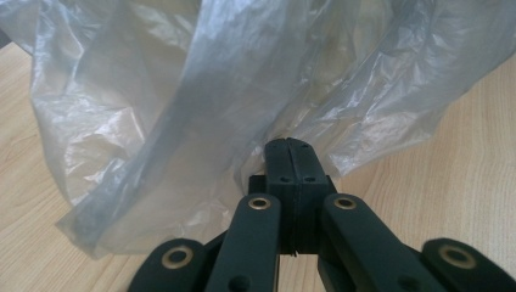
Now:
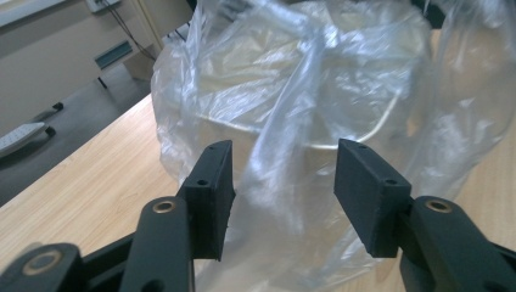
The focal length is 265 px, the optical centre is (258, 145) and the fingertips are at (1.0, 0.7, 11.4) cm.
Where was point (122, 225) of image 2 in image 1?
[12, 176]
